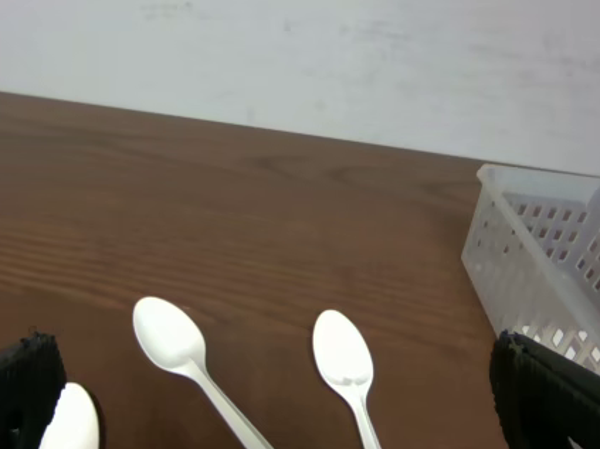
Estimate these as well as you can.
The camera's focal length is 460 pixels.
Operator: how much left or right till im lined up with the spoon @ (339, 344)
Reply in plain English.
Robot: Roughly 45 mm to the right for the spoon @ (339, 344).
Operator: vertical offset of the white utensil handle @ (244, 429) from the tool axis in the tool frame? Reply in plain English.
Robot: Jog 157 mm down.
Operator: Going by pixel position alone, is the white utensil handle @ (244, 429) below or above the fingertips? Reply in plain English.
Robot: The white utensil handle @ (244, 429) appears below the fingertips in the picture.
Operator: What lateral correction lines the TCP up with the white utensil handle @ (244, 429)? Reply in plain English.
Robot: Around 14 mm to the left.
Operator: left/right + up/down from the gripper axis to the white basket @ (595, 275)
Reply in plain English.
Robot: The alignment correction needed for the white basket @ (595, 275) in the end effector's frame is 277 mm to the right and 161 mm down.
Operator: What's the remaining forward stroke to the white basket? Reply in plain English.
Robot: Roughly 251 mm.
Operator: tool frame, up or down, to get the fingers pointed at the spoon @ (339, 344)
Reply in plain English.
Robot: To aim directly at the spoon @ (339, 344), the end effector must shift, in its own frame, down.
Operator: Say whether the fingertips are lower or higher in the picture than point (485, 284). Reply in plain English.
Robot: In the picture, the fingertips appear lower than point (485, 284).
